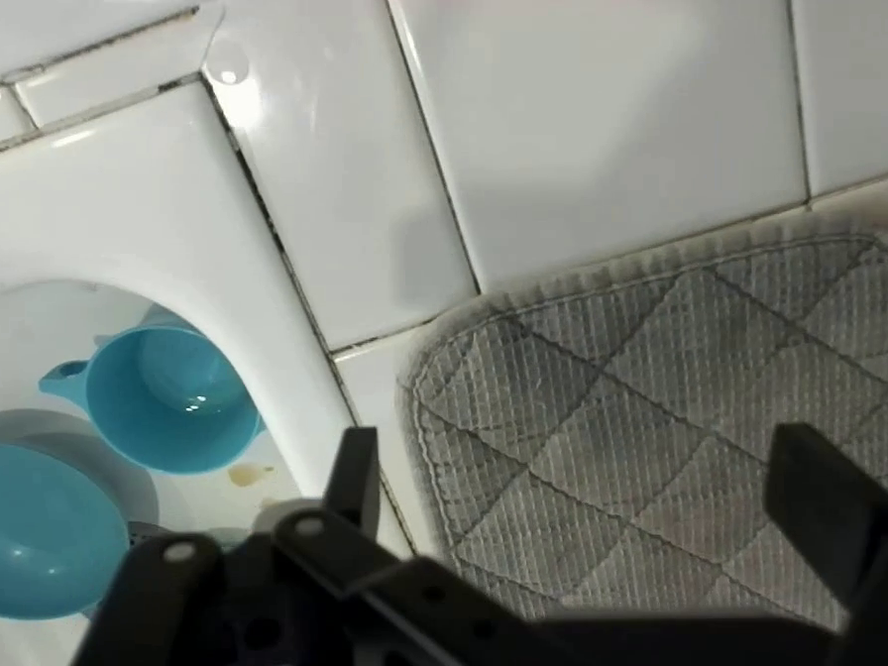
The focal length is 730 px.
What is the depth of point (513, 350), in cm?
24.2
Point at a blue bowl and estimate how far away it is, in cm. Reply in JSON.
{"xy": [6, 530], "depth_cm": 48.7}
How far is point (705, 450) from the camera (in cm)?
26.2
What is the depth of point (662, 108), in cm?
22.1
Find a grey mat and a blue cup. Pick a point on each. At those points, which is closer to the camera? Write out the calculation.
Grey mat: at (655, 396), depth ≈ 25.1 cm
Blue cup: at (175, 396), depth ≈ 44.9 cm
Compare the depths: 25.1 < 44.9
Closer to the camera: grey mat
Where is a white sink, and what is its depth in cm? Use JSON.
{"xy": [99, 208], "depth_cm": 22.5}
